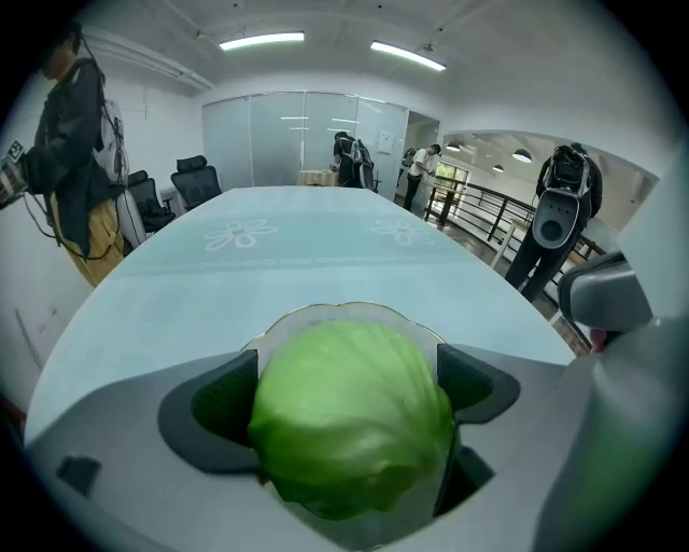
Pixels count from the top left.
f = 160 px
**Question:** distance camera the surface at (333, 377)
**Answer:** Roughly 8 centimetres from the viewpoint.

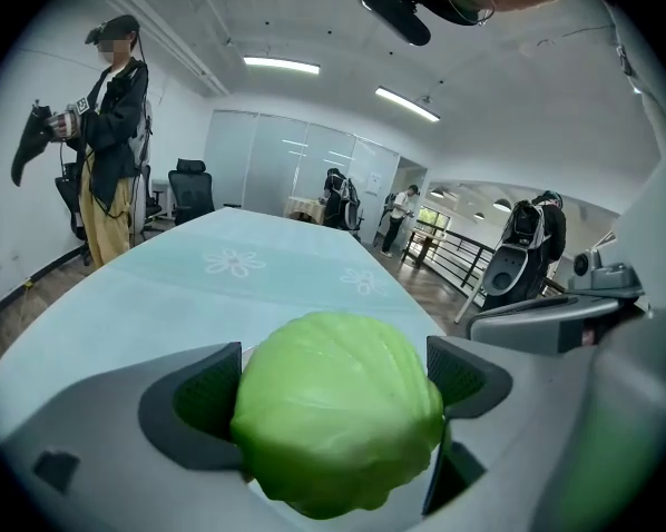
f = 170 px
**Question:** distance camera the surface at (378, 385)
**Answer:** Roughly 7 centimetres from the viewpoint.

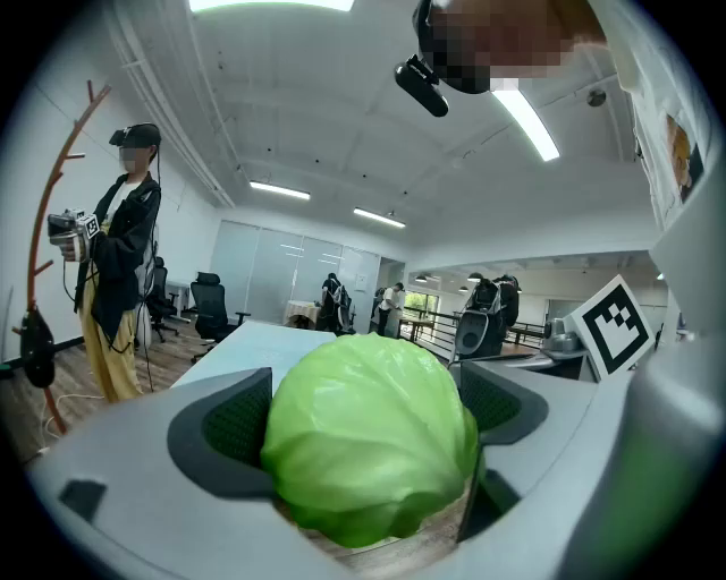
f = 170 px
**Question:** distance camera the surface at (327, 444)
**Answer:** Roughly 6 centimetres from the viewpoint.

